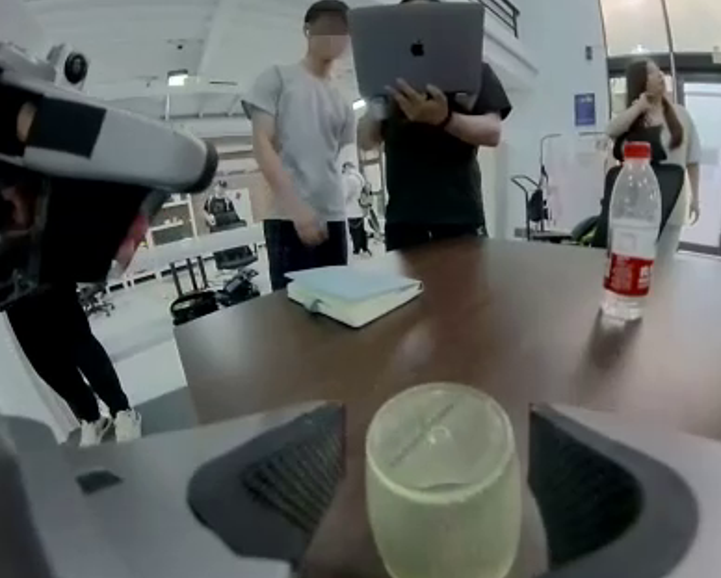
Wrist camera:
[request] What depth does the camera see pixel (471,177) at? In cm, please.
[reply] 80.8
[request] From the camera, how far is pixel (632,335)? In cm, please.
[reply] 22.8
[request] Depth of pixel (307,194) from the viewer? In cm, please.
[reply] 94.0
